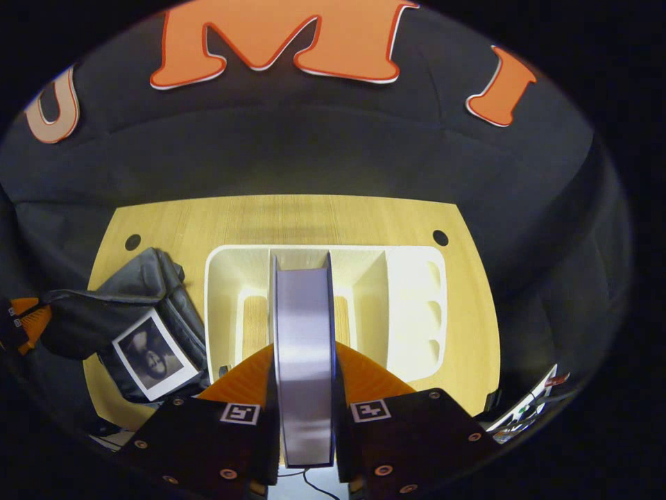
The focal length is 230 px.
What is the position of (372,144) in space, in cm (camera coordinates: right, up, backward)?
(8.9, 24.2, -40.2)

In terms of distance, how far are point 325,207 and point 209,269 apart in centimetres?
36.8

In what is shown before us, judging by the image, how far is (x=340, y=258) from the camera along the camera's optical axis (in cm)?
33.2

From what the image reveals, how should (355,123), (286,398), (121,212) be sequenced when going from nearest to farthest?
1. (286,398)
2. (355,123)
3. (121,212)

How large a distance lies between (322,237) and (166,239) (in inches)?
15.74

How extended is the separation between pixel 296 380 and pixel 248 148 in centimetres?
43.3

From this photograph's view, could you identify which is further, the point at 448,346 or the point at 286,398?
the point at 448,346

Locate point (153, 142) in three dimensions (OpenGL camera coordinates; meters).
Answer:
(-0.334, 0.248, -0.274)

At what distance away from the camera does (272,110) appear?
0.953ft

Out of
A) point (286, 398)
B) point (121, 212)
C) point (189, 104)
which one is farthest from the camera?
point (121, 212)

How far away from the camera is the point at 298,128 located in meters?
0.344

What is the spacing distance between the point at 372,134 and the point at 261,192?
312 mm

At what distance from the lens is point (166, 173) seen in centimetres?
37.3

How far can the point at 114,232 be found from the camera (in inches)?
16.24

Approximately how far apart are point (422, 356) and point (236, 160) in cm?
53.0

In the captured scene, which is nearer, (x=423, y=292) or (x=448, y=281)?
(x=423, y=292)

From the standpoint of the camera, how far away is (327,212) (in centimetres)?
55.9

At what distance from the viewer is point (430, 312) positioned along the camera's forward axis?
1.022ft

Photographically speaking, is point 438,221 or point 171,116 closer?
point 171,116

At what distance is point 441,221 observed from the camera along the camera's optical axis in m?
0.615

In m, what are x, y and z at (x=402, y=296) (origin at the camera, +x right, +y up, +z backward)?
(0.104, -0.076, -0.310)

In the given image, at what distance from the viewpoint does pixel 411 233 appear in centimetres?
57.3

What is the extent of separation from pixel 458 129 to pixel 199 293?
0.690 meters
